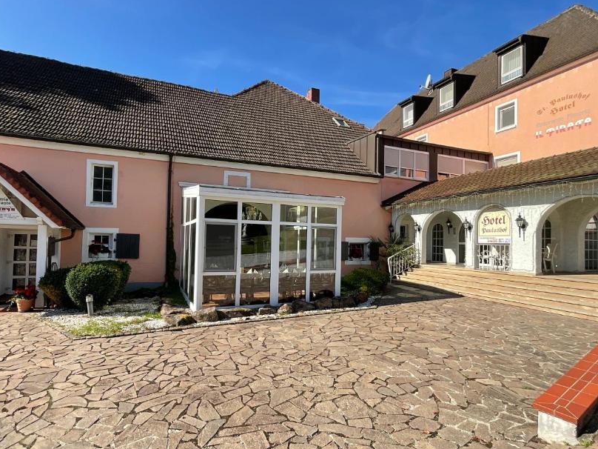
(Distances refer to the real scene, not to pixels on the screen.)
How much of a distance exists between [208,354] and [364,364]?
2814mm

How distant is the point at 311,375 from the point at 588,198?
49.6 feet

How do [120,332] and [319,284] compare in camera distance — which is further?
[319,284]

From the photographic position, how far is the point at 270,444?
3.35 meters

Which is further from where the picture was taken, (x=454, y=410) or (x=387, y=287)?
(x=387, y=287)

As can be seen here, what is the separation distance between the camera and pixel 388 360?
5908 mm

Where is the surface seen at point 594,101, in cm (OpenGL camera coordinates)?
(1298, 543, -1595)

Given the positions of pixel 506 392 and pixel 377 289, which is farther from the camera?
pixel 377 289

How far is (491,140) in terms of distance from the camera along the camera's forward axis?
20.5m

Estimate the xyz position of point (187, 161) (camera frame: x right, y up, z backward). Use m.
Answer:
(-4.66, 2.62, -13.12)

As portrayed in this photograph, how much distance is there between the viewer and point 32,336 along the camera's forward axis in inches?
253

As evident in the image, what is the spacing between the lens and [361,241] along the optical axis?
16.8 m

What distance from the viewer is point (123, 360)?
17.7 feet

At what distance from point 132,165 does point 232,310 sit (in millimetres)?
7452

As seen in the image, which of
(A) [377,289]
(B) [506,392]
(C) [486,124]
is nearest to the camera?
(B) [506,392]

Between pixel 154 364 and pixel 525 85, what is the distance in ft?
71.7

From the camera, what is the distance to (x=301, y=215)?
10.4 metres

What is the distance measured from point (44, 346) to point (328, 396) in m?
5.63

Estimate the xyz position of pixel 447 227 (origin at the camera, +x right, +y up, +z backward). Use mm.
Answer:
(7945, -210, -18552)

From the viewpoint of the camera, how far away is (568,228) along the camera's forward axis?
15191 mm

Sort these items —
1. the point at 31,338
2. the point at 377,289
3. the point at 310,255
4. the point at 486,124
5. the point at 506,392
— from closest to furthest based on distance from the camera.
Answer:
the point at 506,392 → the point at 31,338 → the point at 310,255 → the point at 377,289 → the point at 486,124

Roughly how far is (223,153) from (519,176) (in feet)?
38.5

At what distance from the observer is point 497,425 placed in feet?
13.2
